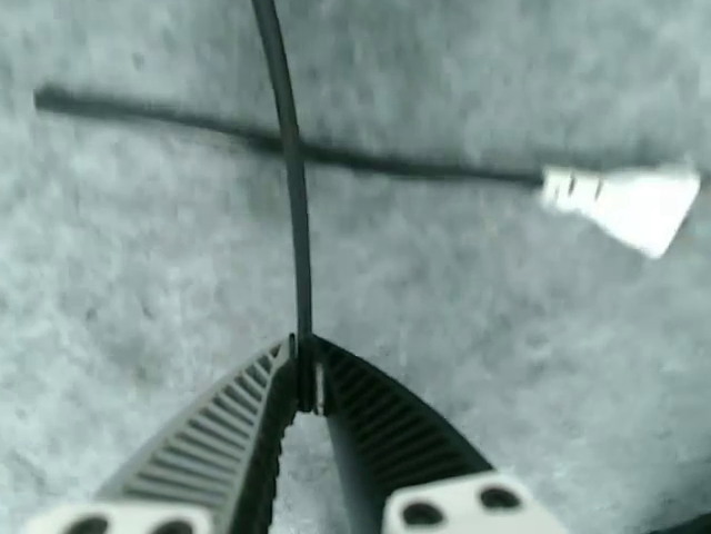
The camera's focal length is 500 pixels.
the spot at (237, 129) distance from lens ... 114 mm.
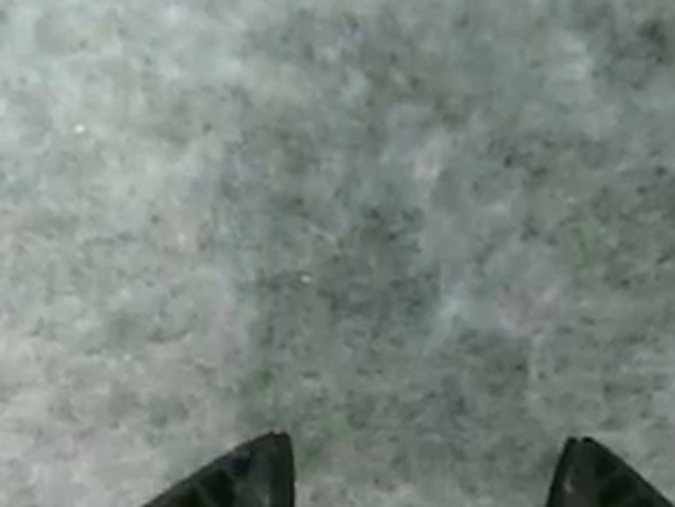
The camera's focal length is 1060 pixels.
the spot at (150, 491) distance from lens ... 130 mm.
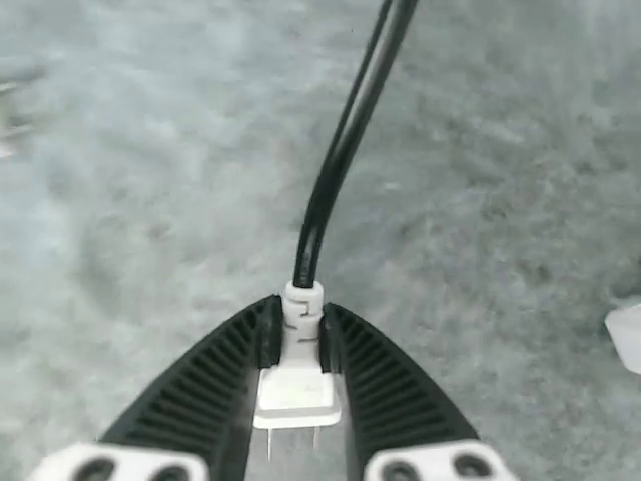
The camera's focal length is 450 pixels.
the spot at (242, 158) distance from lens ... 150 mm.
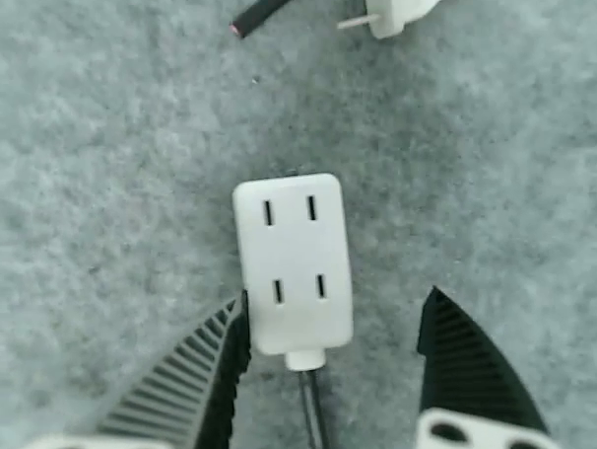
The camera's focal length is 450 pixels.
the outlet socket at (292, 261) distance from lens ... 125 mm.
